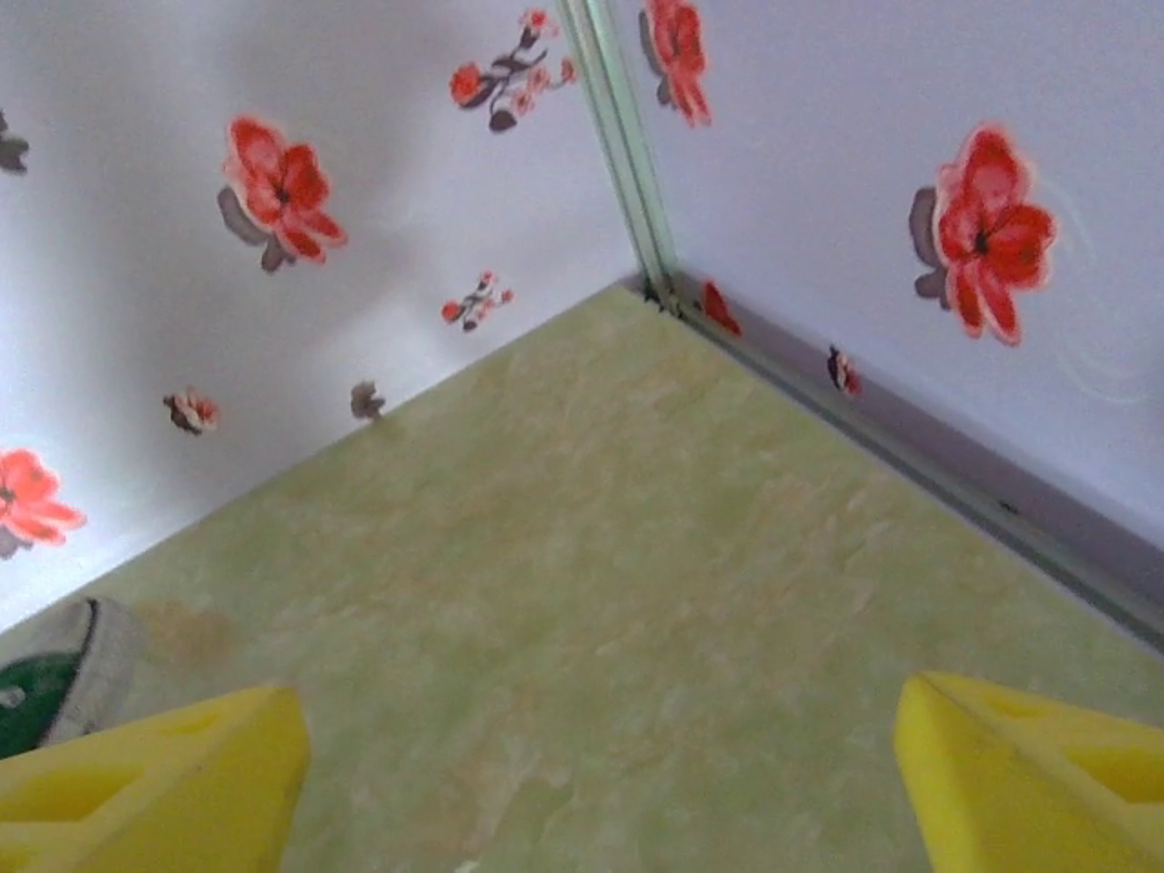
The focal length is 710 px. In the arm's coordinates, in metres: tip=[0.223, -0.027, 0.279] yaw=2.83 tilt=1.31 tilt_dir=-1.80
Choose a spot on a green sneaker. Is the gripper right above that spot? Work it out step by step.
Green sneaker: at (66, 686)
Where the gripper would land: below the image
Offset right in the image ≈ -0.321 m
Offset up in the image ≈ 0.139 m
Image right, in the arm's axes = (cos(yaw), sin(yaw)) = (cos(2.83), sin(2.83)) = (-0.952, 0.307)
Image up, in the arm's axes = (-sin(yaw), cos(yaw)) = (-0.307, -0.952)
Move = offset right · image right + offset up · image up = -0.321 · (-0.952, 0.307) + 0.139 · (-0.307, -0.952) = (0.263, -0.231) m
Goal = tip + move = (0.223, -0.027) + (0.263, -0.231) = (0.486, -0.258) m
Distance to move = √(0.263² + (-0.231)²) = 0.350 m
Lined up (within 0.02 m)? 0.350 ≥ 0.02, so no
